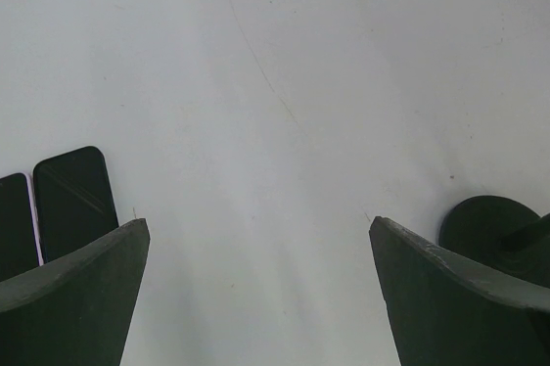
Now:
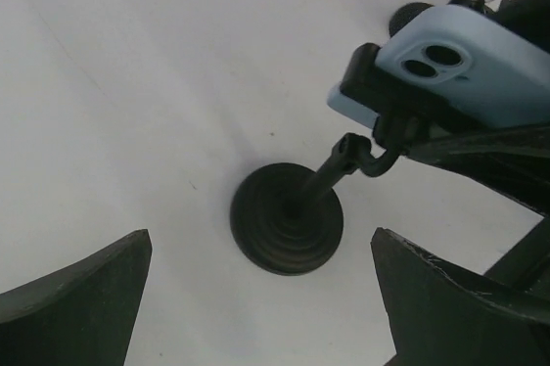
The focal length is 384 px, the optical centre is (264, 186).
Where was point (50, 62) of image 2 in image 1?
[259, 103]
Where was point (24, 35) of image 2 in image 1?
[242, 80]
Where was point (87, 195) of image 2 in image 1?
[277, 222]
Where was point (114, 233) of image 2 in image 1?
[295, 260]
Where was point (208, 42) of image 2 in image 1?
[396, 92]
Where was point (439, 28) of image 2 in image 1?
moved
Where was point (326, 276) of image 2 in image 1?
hidden
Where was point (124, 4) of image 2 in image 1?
[323, 54]
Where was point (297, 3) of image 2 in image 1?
[492, 54]
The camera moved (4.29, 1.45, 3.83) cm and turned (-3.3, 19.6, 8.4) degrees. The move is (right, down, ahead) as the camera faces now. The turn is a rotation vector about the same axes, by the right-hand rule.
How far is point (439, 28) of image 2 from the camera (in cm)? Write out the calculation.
In image 1: it moved, so can't triangulate
Depth by eye ≈ 14.4 cm
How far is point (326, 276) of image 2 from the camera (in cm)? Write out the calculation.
In image 1: hidden, so can't triangulate
Depth by eye ≈ 36.8 cm
